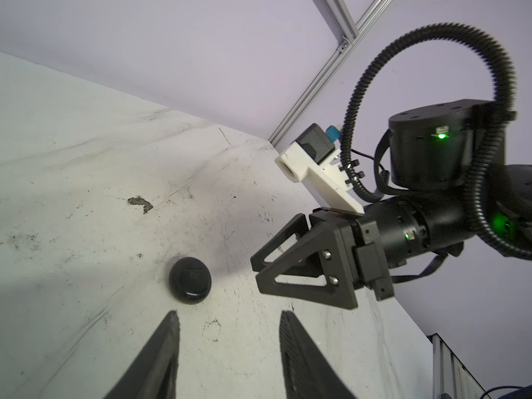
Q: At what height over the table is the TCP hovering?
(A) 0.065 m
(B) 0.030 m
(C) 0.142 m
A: C
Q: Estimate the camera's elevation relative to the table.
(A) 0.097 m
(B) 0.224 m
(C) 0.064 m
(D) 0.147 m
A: B
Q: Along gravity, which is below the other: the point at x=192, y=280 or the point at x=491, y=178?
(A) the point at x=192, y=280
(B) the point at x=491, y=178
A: A
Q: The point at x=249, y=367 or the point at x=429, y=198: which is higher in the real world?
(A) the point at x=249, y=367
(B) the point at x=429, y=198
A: B
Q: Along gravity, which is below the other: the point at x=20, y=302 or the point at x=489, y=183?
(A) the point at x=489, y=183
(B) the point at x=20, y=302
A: B
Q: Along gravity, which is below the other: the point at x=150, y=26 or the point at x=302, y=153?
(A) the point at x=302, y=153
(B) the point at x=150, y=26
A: B
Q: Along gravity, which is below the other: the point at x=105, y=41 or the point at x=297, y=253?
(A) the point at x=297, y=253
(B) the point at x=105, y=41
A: B
